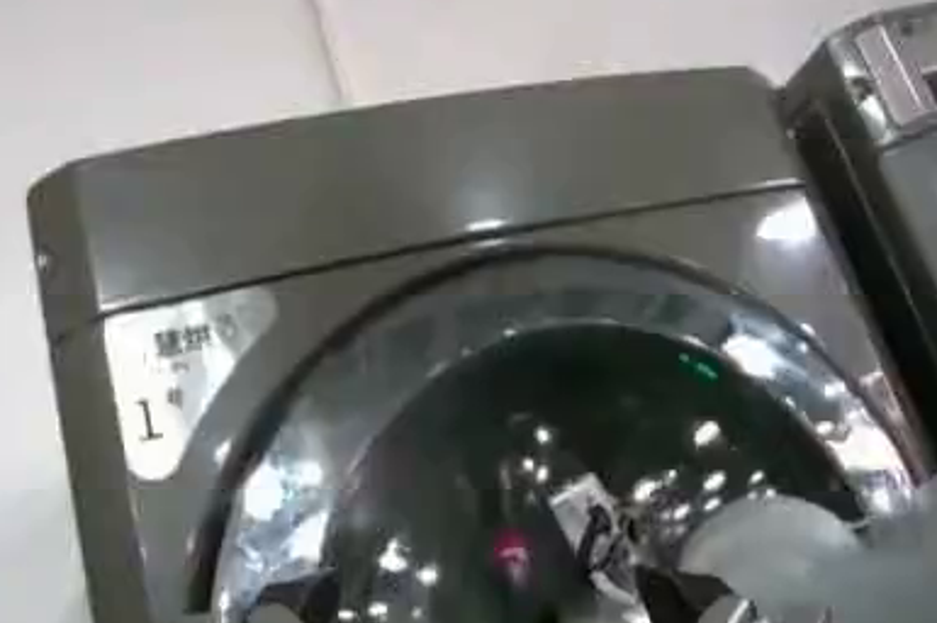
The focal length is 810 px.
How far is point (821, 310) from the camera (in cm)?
60.7
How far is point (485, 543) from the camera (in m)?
0.555
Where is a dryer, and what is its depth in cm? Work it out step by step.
Location: (458, 332)
Opposite edges: (87, 560), (912, 433)
Size in the image = sqrt((912 - 87)^2 + (560 - 433)^2) = 835 px
Physical size ≈ 57.0 cm
Distance from the camera = focal length * physical size / size in the image = 810 * 57.0 / 835 = 55.3 cm
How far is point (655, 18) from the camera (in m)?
1.470
